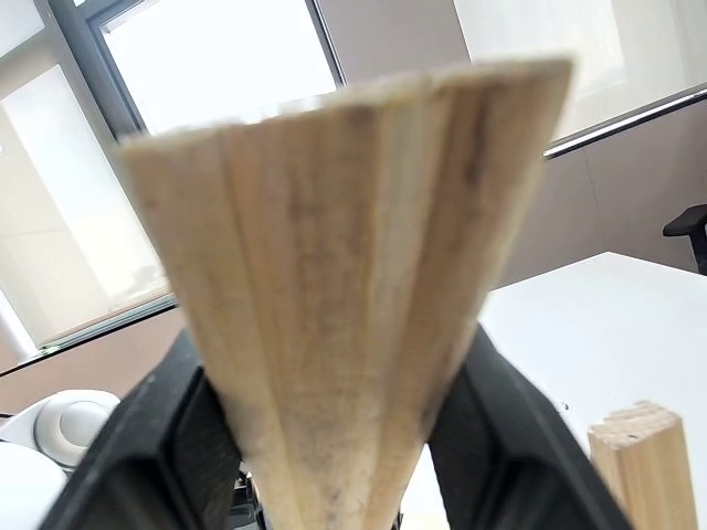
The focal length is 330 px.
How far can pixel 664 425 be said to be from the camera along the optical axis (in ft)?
0.467

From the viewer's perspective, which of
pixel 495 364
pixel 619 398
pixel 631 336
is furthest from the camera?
pixel 631 336

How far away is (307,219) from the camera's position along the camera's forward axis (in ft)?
0.157

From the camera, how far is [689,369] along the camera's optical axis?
431mm

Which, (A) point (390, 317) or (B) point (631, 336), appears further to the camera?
(B) point (631, 336)

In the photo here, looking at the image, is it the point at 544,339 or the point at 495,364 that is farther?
the point at 544,339

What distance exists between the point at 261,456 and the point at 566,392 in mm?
542

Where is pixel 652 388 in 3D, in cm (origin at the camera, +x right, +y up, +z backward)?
(39.8, -13.3, -43.0)

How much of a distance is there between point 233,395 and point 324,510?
4.5cm

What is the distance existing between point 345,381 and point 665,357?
611 millimetres

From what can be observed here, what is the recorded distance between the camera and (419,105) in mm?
42

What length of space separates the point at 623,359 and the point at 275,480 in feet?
1.967

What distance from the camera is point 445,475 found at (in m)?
0.071

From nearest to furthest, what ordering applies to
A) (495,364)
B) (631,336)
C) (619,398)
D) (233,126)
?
(233,126) < (495,364) < (619,398) < (631,336)

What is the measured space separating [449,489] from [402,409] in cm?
2.1

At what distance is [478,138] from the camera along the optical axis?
44 mm

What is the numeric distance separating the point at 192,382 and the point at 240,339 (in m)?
0.013

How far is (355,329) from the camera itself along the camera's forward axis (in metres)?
0.057

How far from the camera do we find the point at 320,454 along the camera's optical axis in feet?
0.234

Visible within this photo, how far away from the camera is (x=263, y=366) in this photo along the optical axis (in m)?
0.060

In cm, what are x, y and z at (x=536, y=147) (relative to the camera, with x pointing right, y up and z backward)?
(2.6, 1.9, -4.5)

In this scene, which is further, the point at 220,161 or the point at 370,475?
the point at 370,475

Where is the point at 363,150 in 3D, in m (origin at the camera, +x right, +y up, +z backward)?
(0.003, 0.018, -0.044)
